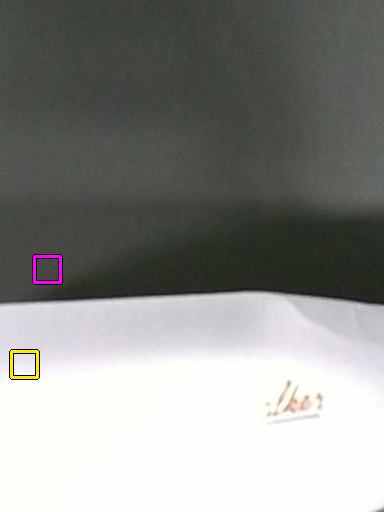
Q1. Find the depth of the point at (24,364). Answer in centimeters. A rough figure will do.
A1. 9 centimeters.

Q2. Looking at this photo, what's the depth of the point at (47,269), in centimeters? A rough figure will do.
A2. 19 centimeters.

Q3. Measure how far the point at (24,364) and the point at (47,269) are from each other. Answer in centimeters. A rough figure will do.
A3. 10 centimeters.

